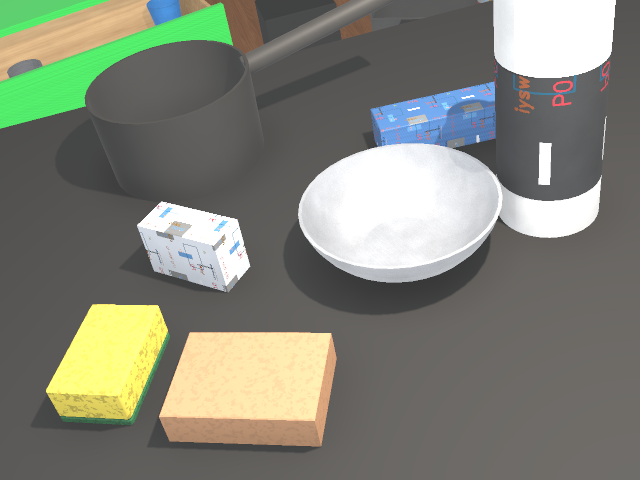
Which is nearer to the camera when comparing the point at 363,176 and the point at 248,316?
the point at 248,316

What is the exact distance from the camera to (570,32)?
0.58 metres

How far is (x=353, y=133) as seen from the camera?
2.873 ft

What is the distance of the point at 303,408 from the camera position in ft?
1.84

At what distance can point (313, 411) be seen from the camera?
1.828ft

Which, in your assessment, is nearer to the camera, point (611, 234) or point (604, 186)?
point (611, 234)

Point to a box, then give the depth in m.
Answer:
[194,245], 0.689 m

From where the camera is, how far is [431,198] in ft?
2.45

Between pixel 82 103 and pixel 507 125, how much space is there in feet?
3.69

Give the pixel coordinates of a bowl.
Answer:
(400, 211)

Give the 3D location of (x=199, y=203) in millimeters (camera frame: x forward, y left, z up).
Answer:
(820, 121, 37)

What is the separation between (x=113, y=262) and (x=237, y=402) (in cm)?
25.5

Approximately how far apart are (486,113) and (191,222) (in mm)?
314

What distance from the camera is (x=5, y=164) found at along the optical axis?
938 millimetres

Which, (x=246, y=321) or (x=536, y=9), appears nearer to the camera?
(x=536, y=9)

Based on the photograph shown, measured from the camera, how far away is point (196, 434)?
583mm

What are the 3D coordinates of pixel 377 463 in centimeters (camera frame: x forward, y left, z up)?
(55.3, -3.9, -15.2)

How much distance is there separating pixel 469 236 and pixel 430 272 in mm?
79

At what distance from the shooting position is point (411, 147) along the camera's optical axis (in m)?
0.75
